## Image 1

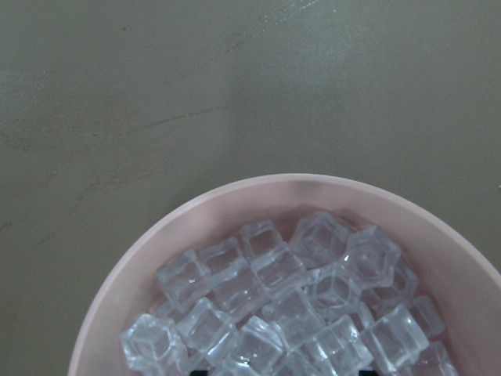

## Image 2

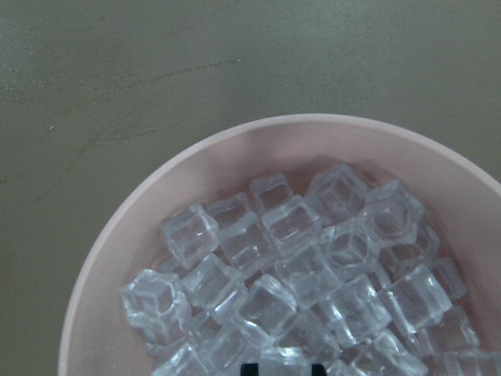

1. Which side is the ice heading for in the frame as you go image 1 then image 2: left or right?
Left.
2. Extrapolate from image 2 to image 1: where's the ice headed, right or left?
Right.
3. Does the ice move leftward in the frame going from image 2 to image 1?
No.
